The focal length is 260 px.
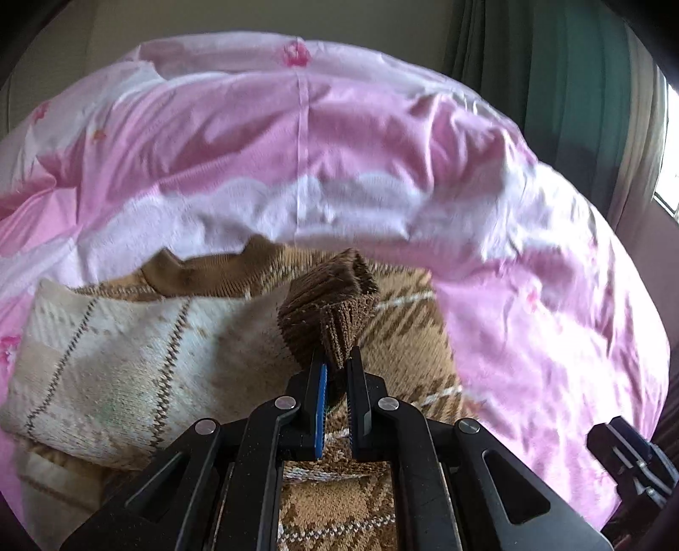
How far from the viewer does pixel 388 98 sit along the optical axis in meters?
0.300

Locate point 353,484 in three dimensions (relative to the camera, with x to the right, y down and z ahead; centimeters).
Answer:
(1.0, 11.2, 11.9)

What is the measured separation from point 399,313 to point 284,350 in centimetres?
8.8

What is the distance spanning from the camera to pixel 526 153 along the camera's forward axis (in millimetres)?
414

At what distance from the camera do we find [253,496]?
4.0 cm

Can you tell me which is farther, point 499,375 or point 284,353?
point 499,375

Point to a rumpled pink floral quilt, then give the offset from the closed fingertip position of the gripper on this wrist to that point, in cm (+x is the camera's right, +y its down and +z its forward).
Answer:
(296, 140), offset (-4.2, -19.5, 12.1)

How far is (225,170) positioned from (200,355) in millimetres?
197

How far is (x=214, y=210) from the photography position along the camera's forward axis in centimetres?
24.2

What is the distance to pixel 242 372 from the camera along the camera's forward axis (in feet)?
0.447

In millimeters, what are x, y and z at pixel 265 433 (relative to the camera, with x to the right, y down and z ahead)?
(-19, 38, 60)

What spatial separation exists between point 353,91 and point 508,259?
29.4 cm

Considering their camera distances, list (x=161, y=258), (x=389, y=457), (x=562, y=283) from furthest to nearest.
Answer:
1. (x=562, y=283)
2. (x=161, y=258)
3. (x=389, y=457)

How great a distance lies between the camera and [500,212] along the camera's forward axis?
247 millimetres

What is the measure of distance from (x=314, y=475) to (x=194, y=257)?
0.209 m

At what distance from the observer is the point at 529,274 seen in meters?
0.258

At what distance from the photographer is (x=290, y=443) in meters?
0.062

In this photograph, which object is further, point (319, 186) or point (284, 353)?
point (319, 186)
